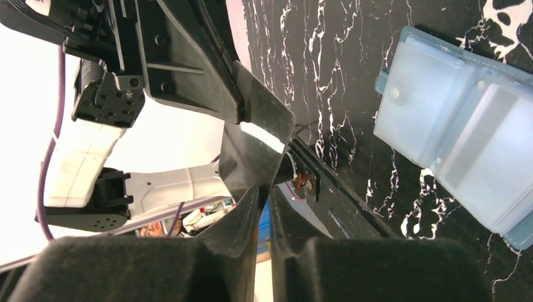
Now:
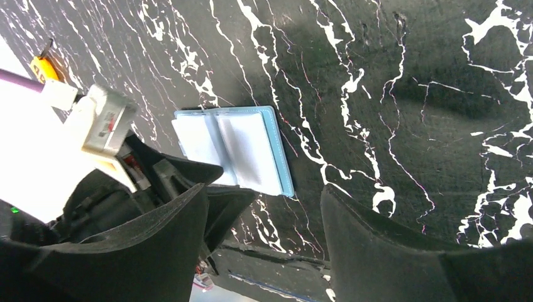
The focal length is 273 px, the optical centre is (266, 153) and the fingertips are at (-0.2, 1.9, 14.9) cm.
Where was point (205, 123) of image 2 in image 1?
[457, 74]
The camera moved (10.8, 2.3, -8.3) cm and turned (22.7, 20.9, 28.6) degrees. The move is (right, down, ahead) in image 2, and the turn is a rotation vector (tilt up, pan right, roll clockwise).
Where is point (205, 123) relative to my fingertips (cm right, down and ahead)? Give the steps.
Same point in image 1: (457, 74)
Lens distortion: small
Without the rotation = (457, 74) rotated by (-22.7, -20.9, -28.6) degrees = (306, 141)
Disparity in x = 306 − 205 = 101 px
Pixels from centre = 306 − 266 = 40 px
Depth = (focal length × move right − pixels from centre × move ahead) / disparity = (273 × 10.8 − 40 × (-8.3)) / 101 = (2948.4 − (-332)) / 101 = 3280.4 / 101 = 32.5 cm
Right of the camera ≈ -7.4 cm
Down from the camera ≈ -3.7 cm
Offset = (right, down, depth) − fingertips = (-7.4, -3.7, 32.5) − (-0.2, 1.9, 14.9) = (-7.2, -5.6, 17.6) cm
Between the fingers? no
